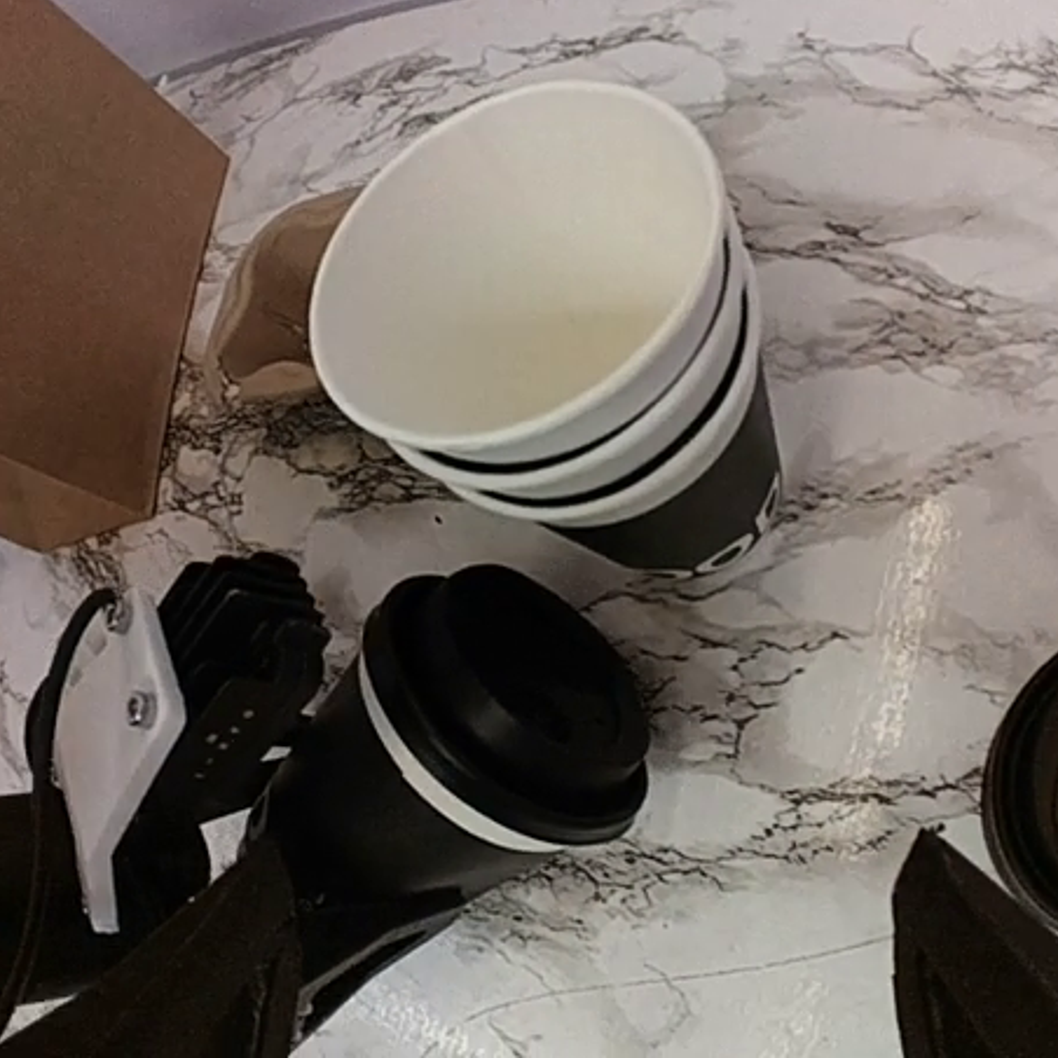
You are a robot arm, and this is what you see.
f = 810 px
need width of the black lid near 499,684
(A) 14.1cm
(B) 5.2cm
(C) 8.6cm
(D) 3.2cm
(C)
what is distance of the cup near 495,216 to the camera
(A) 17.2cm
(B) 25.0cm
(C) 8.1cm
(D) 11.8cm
(A)
